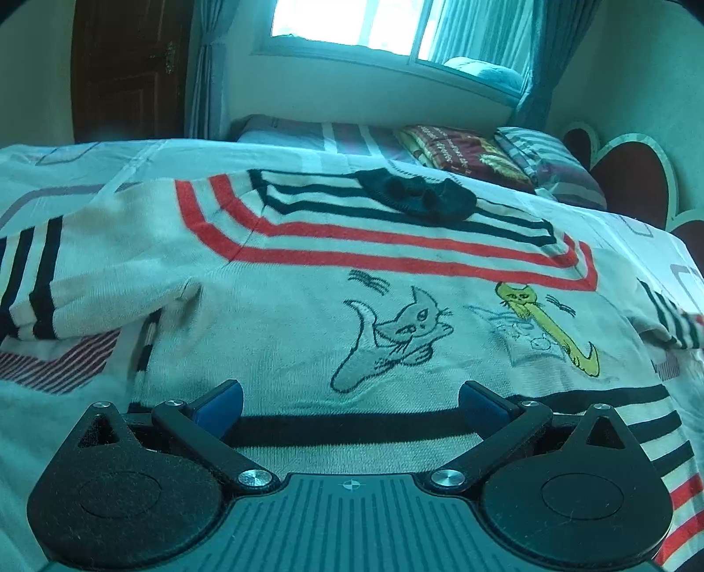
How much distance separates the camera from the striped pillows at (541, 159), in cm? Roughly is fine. 133 centimeters
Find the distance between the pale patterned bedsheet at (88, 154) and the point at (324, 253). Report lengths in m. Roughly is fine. 0.43 meters
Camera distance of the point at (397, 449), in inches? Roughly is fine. 6 inches
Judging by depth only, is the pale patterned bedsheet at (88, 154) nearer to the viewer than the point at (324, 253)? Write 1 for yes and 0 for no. 0
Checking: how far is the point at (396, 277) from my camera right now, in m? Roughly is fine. 0.26 meters
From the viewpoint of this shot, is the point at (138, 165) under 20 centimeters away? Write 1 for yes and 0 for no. 0
